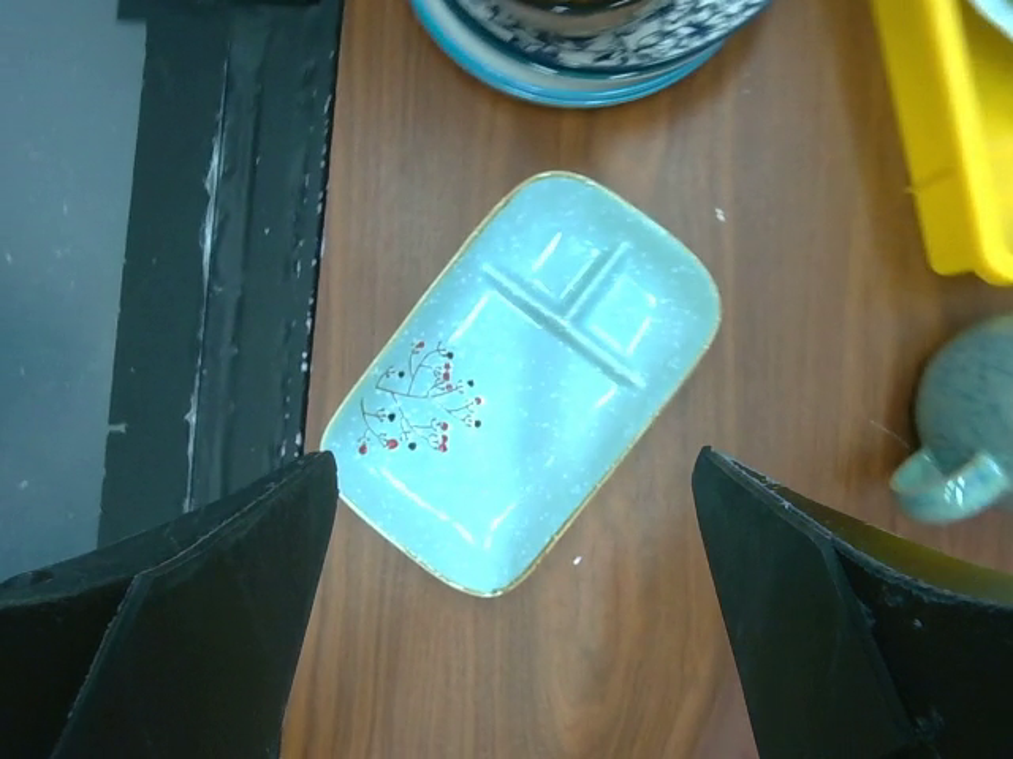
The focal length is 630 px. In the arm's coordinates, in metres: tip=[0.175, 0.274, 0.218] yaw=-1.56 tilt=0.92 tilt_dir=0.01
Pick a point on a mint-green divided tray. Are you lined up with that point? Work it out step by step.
Mint-green divided tray: pixel (523, 380)
Going straight down, the gripper lands at: (517, 438)
Gap right in the picture ≈ 0.002 m
Gap up in the picture ≈ 0.032 m
Picture right, in the arm's axes = (cos(yaw), sin(yaw)) = (cos(-1.56), sin(-1.56)) = (0.011, -1.000)
Picture up, in the arm's axes = (-sin(yaw), cos(yaw)) = (1.000, 0.011)
Move = gap right · picture right + gap up · picture up = 0.002 · (0.011, -1.000) + 0.032 · (1.000, 0.011) = (0.032, -0.002) m
New position = tip + move = (0.175, 0.274) + (0.032, -0.002) = (0.207, 0.272) m
Length of the move = √(0.032² + (-0.002)²) = 0.032 m
Lined up (within 0.02 m)? 0.032 ≥ 0.02, so no
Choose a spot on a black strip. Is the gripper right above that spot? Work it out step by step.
Black strip: pixel (222, 237)
Going straight down, the gripper lands at: (517, 438)
Gap right in the picture ≈ -0.171 m
Gap up in the picture ≈ 0.114 m
Picture right, in the arm's axes = (cos(yaw), sin(yaw)) = (cos(-1.56), sin(-1.56)) = (0.011, -1.000)
Picture up, in the arm's axes = (-sin(yaw), cos(yaw)) = (1.000, 0.011)
Move = gap right · picture right + gap up · picture up = -0.171 · (0.011, -1.000) + 0.114 · (1.000, 0.011) = (0.112, 0.172) m
New position = tip + move = (0.175, 0.274) + (0.112, 0.172) = (0.287, 0.446) m
Length of the move = √(0.112² + 0.172²) = 0.205 m
Lined up (within 0.02 m)? 0.205 ≥ 0.02, so no
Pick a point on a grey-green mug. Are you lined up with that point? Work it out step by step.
Grey-green mug: pixel (964, 427)
Going straight down, the gripper lands at: (517, 438)
Gap right in the picture ≈ 0.214 m
Gap up in the picture ≈ 0.007 m
Picture right, in the arm's axes = (cos(yaw), sin(yaw)) = (cos(-1.56), sin(-1.56)) = (0.011, -1.000)
Picture up, in the arm's axes = (-sin(yaw), cos(yaw)) = (1.000, 0.011)
Move = gap right · picture right + gap up · picture up = 0.214 · (0.011, -1.000) + 0.007 · (1.000, 0.011) = (0.009, -0.214) m
New position = tip + move = (0.175, 0.274) + (0.009, -0.214) = (0.184, 0.060) m
Length of the move = √(0.009² + (-0.214)²) = 0.214 m
Lined up (within 0.02 m)? 0.214 ≥ 0.02, so no
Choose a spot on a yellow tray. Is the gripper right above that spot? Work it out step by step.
Yellow tray: pixel (950, 128)
Going straight down, the gripper lands at: (517, 438)
Gap right in the picture ≈ 0.210 m
Gap up in the picture ≈ 0.152 m
Picture right, in the arm's axes = (cos(yaw), sin(yaw)) = (cos(-1.56), sin(-1.56)) = (0.011, -1.000)
Picture up, in the arm's axes = (-sin(yaw), cos(yaw)) = (1.000, 0.011)
Move = gap right · picture right + gap up · picture up = 0.210 · (0.011, -1.000) + 0.152 · (1.000, 0.011) = (0.154, -0.208) m
New position = tip + move = (0.175, 0.274) + (0.154, -0.208) = (0.329, 0.066) m
Length of the move = √(0.154² + (-0.208)²) = 0.259 m
Lined up (within 0.02 m)? 0.259 ≥ 0.02, so no
